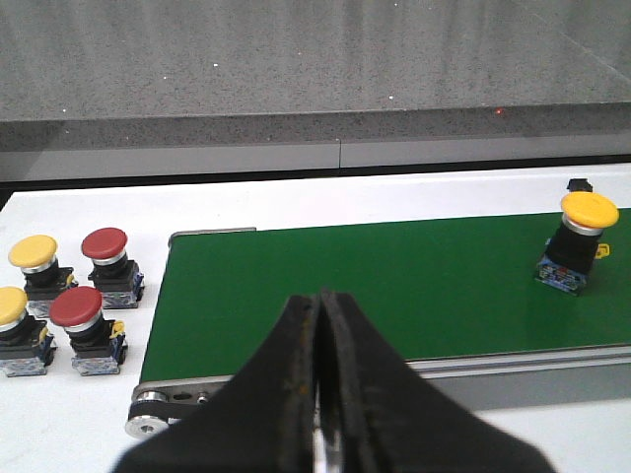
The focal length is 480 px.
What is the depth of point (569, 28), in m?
0.803
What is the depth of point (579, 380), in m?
0.379
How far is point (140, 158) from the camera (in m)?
0.602
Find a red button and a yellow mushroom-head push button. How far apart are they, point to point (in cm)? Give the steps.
Red button: pixel (104, 243), depth ≈ 42.2 cm
Yellow mushroom-head push button: pixel (34, 253), depth ≈ 41.1 cm
Offset in the image plane ≈ 5.5 cm
Depth offset = 42.2 − 41.1 = 1.1 cm
Distance = √(offset in the image plane² + depth offset²) = √(5.5² + 1.1²) = 5.6 cm
